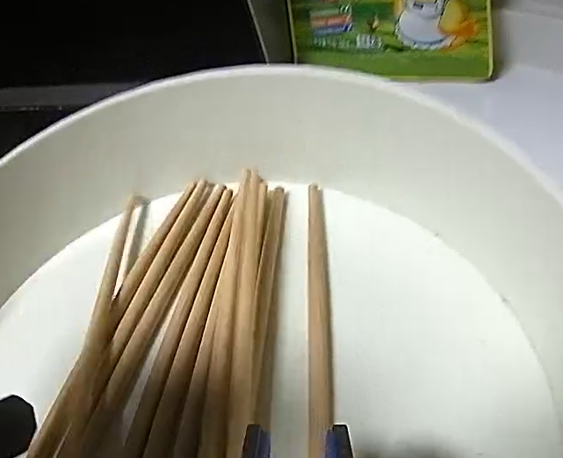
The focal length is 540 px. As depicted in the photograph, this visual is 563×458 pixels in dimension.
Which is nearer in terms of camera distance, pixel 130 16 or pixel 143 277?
pixel 143 277

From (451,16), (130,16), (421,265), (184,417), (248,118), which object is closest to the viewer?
(184,417)

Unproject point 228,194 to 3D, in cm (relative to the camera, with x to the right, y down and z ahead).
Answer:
(-2.4, -1.6, 24.2)

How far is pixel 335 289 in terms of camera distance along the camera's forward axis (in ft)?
0.667

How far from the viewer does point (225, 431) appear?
0.557 ft

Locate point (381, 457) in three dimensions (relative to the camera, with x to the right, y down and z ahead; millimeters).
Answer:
(32, 72, 158)

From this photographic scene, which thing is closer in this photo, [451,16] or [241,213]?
[241,213]

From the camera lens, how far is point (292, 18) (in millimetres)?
329

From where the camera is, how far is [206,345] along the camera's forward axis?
0.193 m

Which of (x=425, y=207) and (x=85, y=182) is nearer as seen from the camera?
(x=425, y=207)

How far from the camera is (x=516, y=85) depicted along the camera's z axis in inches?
11.78

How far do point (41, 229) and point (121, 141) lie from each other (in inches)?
2.29

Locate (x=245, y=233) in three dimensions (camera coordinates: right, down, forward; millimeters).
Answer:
(-15, 2, 221)

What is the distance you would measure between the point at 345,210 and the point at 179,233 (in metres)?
0.072

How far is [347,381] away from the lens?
0.178 meters

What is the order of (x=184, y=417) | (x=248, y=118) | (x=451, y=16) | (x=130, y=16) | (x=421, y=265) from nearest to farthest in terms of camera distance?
(x=184, y=417) < (x=421, y=265) < (x=248, y=118) < (x=451, y=16) < (x=130, y=16)

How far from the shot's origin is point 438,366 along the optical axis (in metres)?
0.174

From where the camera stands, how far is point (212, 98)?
8.78 inches

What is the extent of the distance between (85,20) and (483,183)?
0.976 ft

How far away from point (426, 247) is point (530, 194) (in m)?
0.061

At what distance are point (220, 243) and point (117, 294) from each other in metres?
0.049

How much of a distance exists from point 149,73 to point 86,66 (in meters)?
0.060

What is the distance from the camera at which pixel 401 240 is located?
0.687ft
